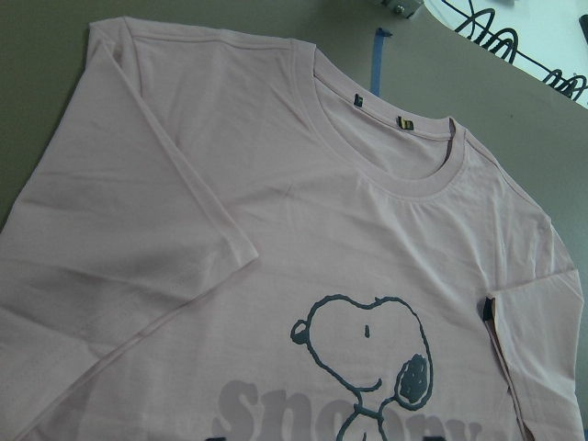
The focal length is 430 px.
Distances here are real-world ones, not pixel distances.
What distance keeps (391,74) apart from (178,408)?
0.333 m

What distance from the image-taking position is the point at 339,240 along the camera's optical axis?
0.321 meters

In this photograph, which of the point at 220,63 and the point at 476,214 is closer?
the point at 220,63

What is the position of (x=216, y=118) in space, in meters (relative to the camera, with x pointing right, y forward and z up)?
(-0.055, 0.302, 0.073)

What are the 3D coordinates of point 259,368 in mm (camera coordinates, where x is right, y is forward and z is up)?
(-22, 265, -90)

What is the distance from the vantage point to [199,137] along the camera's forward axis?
0.292 metres

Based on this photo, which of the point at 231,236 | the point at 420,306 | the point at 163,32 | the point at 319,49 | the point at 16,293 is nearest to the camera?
the point at 16,293

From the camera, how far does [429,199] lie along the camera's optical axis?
14.89 inches

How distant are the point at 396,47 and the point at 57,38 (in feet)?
0.971

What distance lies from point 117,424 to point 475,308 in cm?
28.7

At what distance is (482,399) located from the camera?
1.117ft

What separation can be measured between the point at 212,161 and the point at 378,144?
0.152 meters

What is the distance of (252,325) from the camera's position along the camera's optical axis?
271mm

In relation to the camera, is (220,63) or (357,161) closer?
(220,63)

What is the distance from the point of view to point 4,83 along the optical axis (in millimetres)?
245

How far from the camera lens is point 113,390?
0.740ft

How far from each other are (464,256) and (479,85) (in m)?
0.207

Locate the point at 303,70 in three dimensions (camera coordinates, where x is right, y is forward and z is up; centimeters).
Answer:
(0.8, 35.3, 12.6)

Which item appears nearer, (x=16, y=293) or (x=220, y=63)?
(x=16, y=293)

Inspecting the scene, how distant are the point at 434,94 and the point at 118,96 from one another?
0.298 metres

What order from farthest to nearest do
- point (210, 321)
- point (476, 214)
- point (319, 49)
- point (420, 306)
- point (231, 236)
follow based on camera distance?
point (476, 214) > point (319, 49) > point (420, 306) > point (231, 236) > point (210, 321)

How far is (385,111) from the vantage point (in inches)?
15.11

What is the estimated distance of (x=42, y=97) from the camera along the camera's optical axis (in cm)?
25.3
